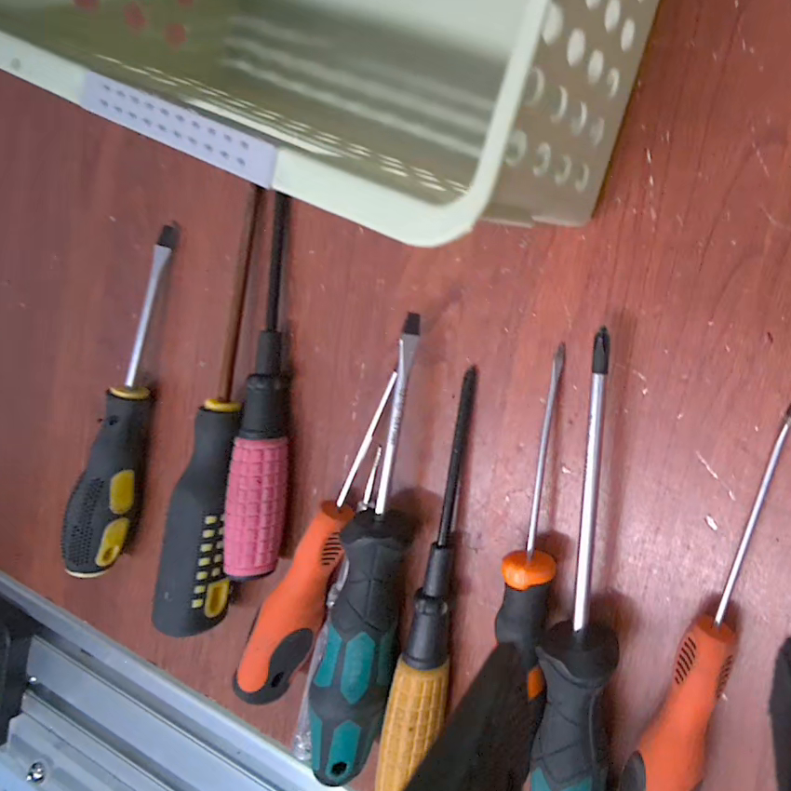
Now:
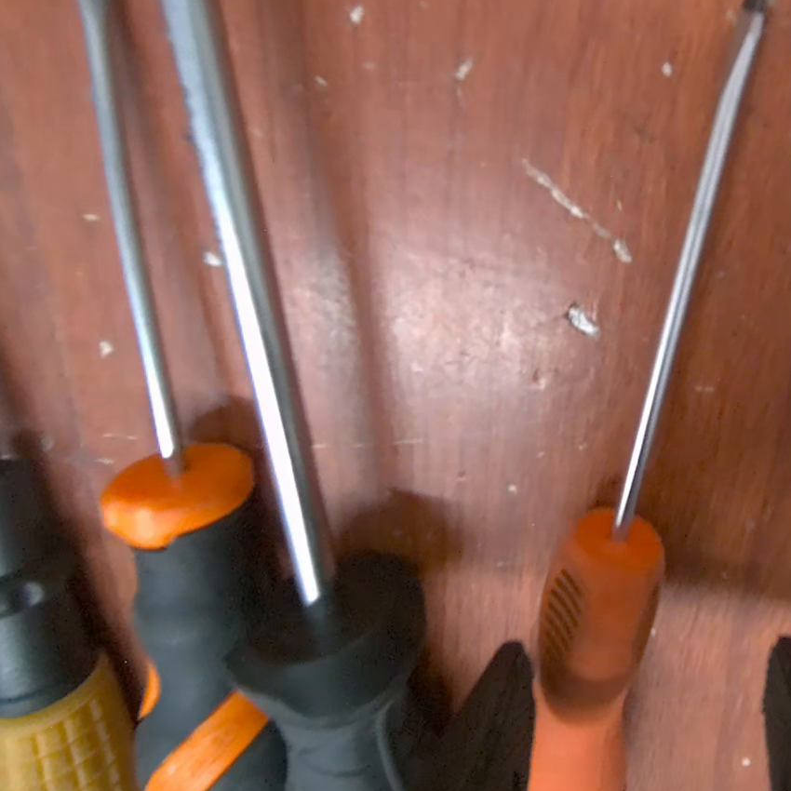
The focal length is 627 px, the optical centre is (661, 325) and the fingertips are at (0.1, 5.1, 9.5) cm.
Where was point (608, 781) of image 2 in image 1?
[696, 763]
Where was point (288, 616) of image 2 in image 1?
[562, 635]
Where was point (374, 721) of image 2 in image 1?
[591, 698]
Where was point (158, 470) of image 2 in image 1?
[523, 555]
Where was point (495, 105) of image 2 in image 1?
[689, 430]
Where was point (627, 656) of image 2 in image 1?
[714, 691]
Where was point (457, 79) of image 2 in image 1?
[677, 418]
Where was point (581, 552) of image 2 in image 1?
[699, 629]
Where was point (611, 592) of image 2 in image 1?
[711, 652]
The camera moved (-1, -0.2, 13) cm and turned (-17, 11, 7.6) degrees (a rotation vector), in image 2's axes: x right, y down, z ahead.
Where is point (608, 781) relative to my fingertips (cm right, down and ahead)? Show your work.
In image 1: (696, 763)
Lens distortion: small
Without the rotation = (696, 763) rotated by (17, -11, -7.6) degrees = (617, 529)
Disparity in y = 529 − 781 = -252 px
Pixels from centre = 529 − 325 = 204 px
Depth = (focal length × move down − pixels from centre × move ahead) / disparity = (627 × (-0.2) − 204 × 13) / (-252) = (-125.4 − 2652) / (-252) = -2777.4 / (-252) = 11.0 cm
Right of the camera ≈ -0.9 cm
Down from the camera ≈ 7.5 cm
Offset = (right, down, depth) − fingertips = (-0.9, 7.5, 11.0) − (0.1, 5.1, 9.5) = (-1.0, 2.4, 1.5) cm
Between the fingers? no
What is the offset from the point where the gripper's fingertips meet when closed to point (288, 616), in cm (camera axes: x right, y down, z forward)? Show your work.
In image 1: (562, 635)
Lens distortion: small
Without the rotation = (562, 635) rotated by (17, -11, -7.6) degrees = (478, 453)
Disparity in x = 478 − 288 = 190 px
Pixels from centre = 478 − 661 = -183 px
Depth = (focal length × move right − pixels from centre × move ahead) / disparity = (627 × (-1) − (-183) × 13) / 190 = (-627 − (-2379)) / 190 = 1752 / 190 = 9.2 cm
Right of the camera ≈ -5.5 cm
Down from the camera ≈ 4.0 cm
Offset = (right, down, depth) − fingertips = (-5.5, 4.0, 9.2) − (0.1, 5.1, 9.5) = (-5.6, -1.1, -0.3) cm
Between the fingers? no
